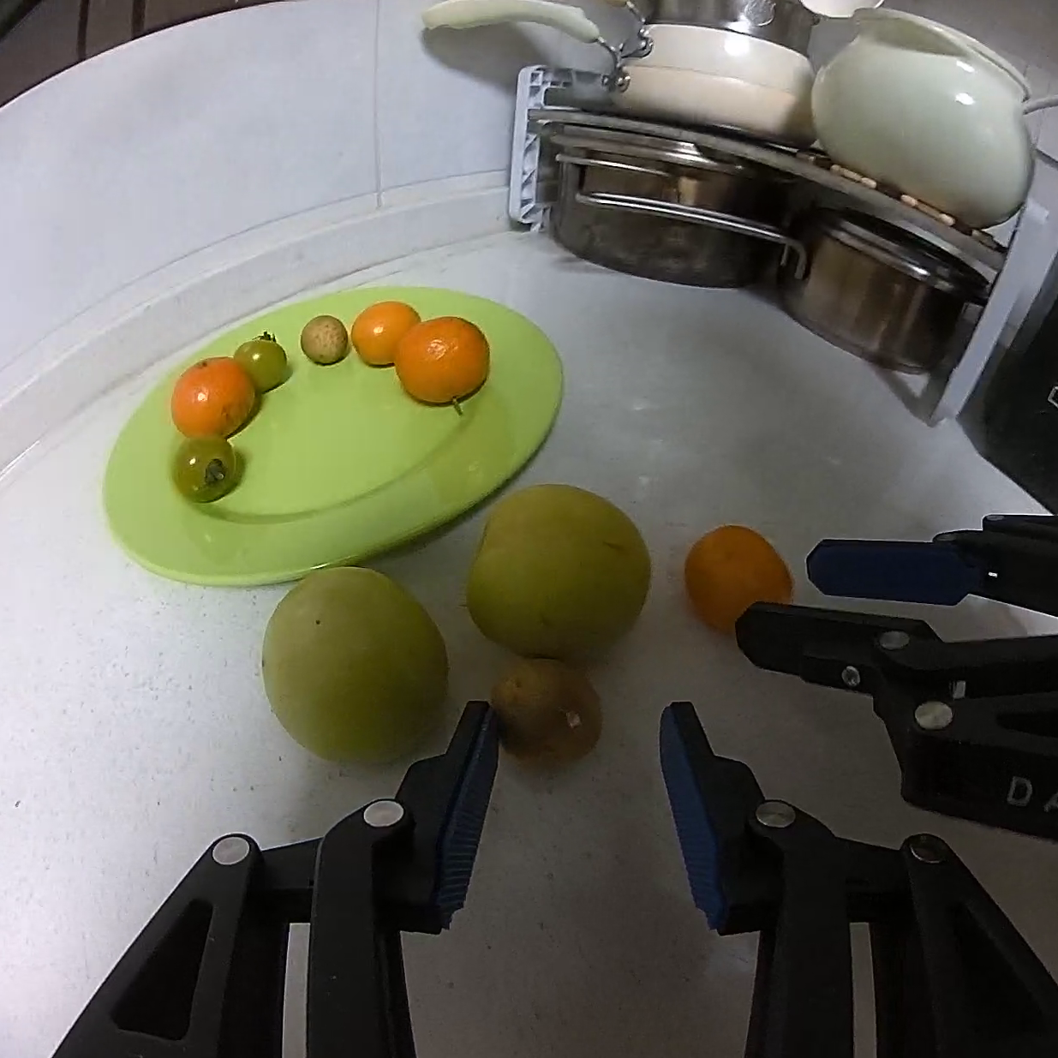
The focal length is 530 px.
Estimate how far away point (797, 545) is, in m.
0.196
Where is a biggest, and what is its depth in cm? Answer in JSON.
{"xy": [442, 358], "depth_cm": 19.7}
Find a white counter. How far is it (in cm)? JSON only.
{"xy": [756, 446], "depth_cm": 23.2}
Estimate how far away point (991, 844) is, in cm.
12.3
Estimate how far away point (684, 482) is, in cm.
21.0
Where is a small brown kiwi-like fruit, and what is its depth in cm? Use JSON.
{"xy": [546, 708], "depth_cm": 12.1}
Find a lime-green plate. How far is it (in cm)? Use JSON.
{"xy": [379, 506], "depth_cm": 17.0}
